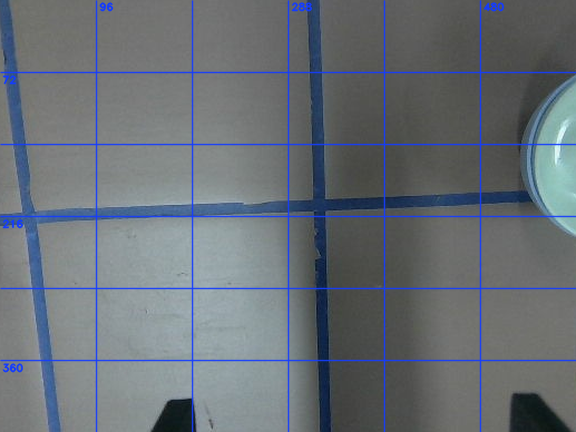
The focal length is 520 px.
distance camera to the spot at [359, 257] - 443 millimeters
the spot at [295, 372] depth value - 458 millimeters
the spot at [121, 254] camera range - 442 millimeters
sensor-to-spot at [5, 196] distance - 434 millimeters
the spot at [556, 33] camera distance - 417 millimeters
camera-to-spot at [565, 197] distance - 418 millimeters
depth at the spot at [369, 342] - 454 millimeters
